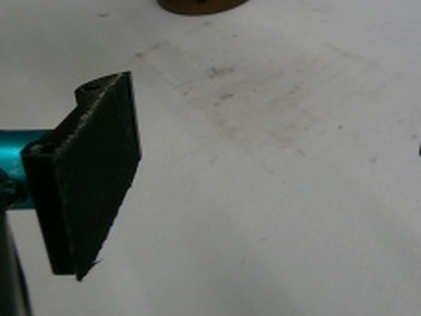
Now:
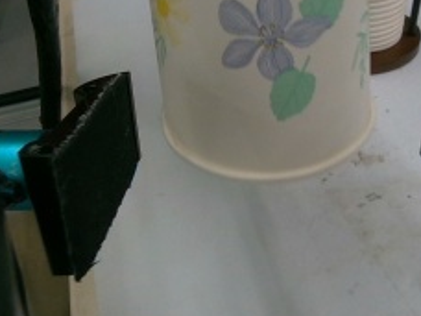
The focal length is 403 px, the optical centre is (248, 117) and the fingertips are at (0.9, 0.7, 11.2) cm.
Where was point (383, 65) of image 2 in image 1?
[225, 3]
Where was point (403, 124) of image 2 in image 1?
[250, 42]
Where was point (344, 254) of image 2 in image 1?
[205, 139]
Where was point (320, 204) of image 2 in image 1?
[183, 111]
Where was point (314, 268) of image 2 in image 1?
[182, 153]
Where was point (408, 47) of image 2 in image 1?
out of view
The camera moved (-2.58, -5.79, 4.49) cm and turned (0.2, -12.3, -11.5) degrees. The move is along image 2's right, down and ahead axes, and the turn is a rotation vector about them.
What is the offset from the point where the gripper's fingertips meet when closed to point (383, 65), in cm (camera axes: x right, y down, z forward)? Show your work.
Match in image 1: (225, 3)
Lens distortion: small
Corrected for the turn = (225, 3) rotated by (-0.2, 12.3, 11.5) degrees = (335, 9)
Parallax in y = 9 - 65 = -56 px
Pixels from centre = 9 - 117 = -108 px
Depth = (focal length · move down - pixels from centre · move ahead) / parallax = (403 · (-5.79) - (-108) · 4.49) / (-56) = (-2333.37 - (-484.92)) / (-56) = -1848.45 / (-56) = 33.0 cm
Right of the camera = (x - centre x) · depth / focal length = (383 - 248) · 33.0 / 403 = 11.1 cm
Down from the camera = (y - centre y) · depth / focal length = (65 - 117) · 33.0 / 403 = -4.3 cm
From the fingertips = (right, down, depth) - fingertips = (11.1, -4.3, 33.0) - (0.9, 0.7, 11.2) = (10.2, -5.0, 21.8) cm
Between the fingers? no
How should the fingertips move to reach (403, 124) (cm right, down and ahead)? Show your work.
Match in image 1: (250, 42)
Lens distortion: small
Corrected for the turn = (250, 42) rotated by (-0.2, 12.3, 11.5) degrees = (353, 52)
Parallax in y = 52 - 124 = -72 px
Pixels from centre = 52 - 117 = -65 px
Depth = (focal length · move down - pixels from centre · move ahead) / parallax = (403 · (-5.79) - (-65) · 4.49) / (-72) = (-2333.37 - (-291.85)) / (-72) = -2041.52 / (-72) = 28.4 cm
Right of the camera = (x - centre x) · depth / focal length = (403 - 248) · 28.4 / 403 = 10.9 cm
Down from the camera = (y - centre y) · depth / focal length = (124 - 117) · 28.4 / 403 = 0.5 cm
From the fingertips = (right, down, depth) - fingertips = (10.9, 0.5, 28.4) - (0.9, 0.7, 11.2) = (10.0, -0.2, 17.2) cm
Between the fingers? no
